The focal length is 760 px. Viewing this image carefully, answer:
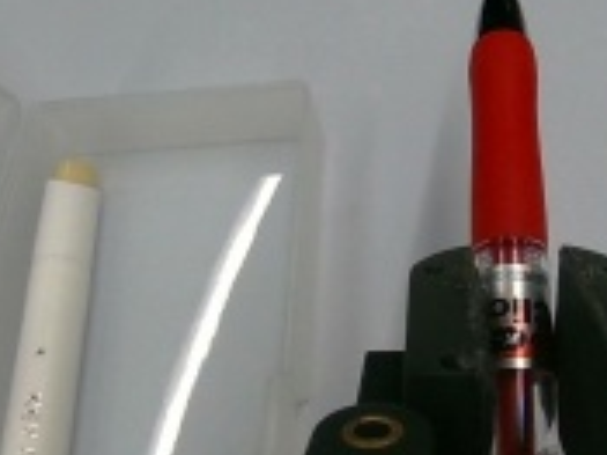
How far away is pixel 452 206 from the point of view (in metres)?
0.181

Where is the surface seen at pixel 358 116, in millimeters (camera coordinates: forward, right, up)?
(202, 15, 29)

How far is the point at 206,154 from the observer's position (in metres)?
0.207

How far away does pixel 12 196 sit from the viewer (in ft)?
0.671

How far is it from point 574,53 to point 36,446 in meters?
0.158

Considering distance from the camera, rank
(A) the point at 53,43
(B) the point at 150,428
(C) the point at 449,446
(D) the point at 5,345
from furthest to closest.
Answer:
(A) the point at 53,43, (D) the point at 5,345, (B) the point at 150,428, (C) the point at 449,446

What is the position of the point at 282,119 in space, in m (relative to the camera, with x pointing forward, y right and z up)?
(0.197, -0.004, 0.027)

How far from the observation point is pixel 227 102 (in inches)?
7.68

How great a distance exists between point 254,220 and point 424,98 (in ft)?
0.180

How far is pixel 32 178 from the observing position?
0.689 ft

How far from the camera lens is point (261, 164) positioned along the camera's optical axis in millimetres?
201

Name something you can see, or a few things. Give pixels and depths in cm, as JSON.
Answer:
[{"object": "white pen", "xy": [46, 349], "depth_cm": 17.5}, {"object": "red pen", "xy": [508, 158], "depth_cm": 9.4}]

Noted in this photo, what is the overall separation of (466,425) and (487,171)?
3.6 cm

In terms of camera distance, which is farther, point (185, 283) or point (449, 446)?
point (185, 283)

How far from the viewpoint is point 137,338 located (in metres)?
0.185

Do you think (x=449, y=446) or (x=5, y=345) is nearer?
(x=449, y=446)

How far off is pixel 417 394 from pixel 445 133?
0.129 m

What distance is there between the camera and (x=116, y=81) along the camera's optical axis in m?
0.232
